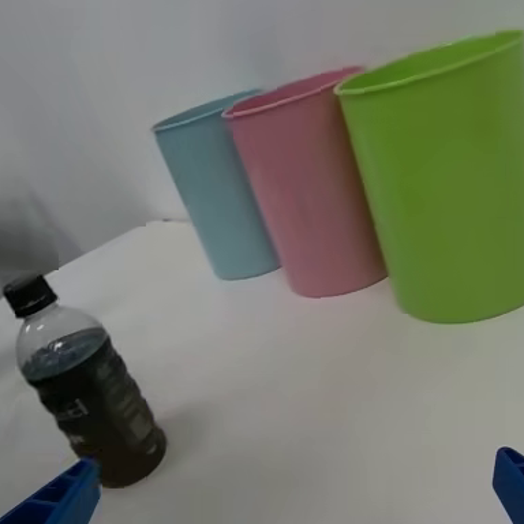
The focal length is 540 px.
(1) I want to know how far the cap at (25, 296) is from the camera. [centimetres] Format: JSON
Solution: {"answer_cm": 37.3}
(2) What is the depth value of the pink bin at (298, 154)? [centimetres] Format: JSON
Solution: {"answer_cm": 53.6}
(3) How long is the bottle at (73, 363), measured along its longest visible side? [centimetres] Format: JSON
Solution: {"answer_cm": 18.4}
